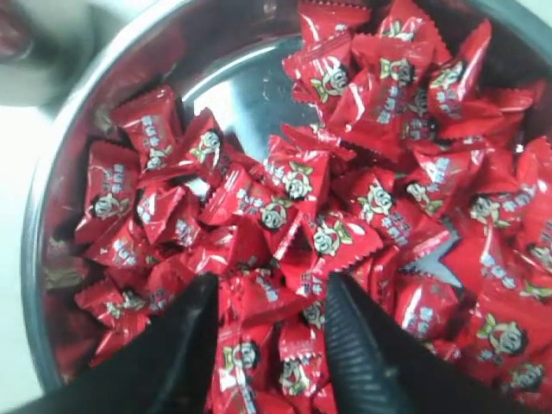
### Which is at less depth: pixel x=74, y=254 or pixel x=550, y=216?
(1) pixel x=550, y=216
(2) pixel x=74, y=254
1

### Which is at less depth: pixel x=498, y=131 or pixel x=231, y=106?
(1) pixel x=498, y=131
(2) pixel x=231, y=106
1

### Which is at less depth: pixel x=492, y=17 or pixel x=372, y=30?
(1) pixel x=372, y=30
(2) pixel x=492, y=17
2

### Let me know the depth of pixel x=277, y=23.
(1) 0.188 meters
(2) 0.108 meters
1

